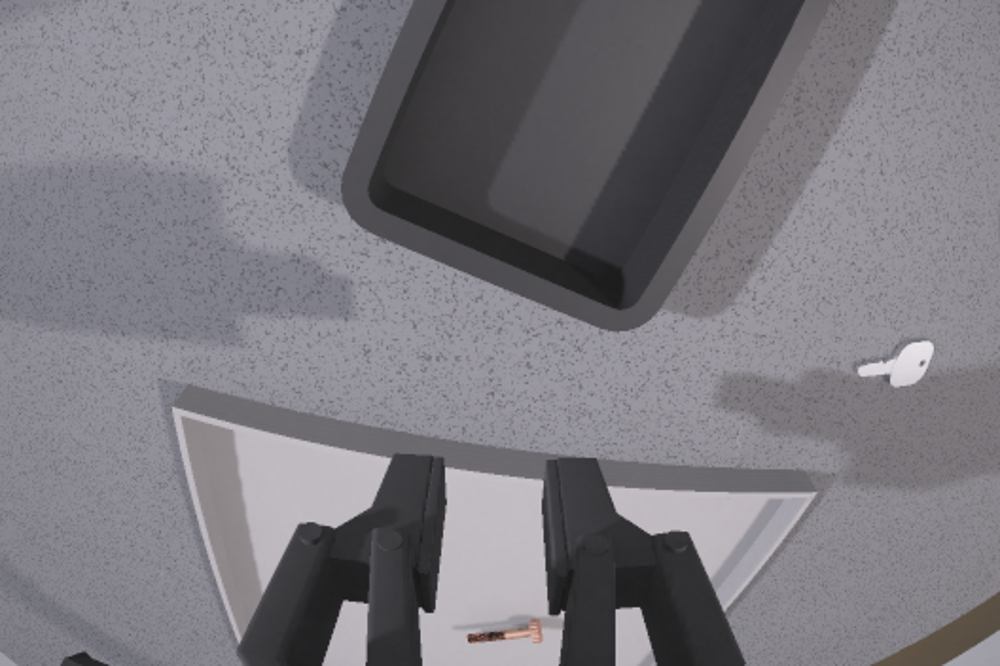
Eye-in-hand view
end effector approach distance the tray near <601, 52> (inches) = 3
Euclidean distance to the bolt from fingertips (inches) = 8
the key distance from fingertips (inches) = 8
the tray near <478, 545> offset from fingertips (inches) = left by 0, then down by 5, then forward by 3
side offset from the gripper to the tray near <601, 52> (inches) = right by 1
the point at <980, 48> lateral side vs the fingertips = right
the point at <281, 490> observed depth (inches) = 8
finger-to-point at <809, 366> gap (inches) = 6
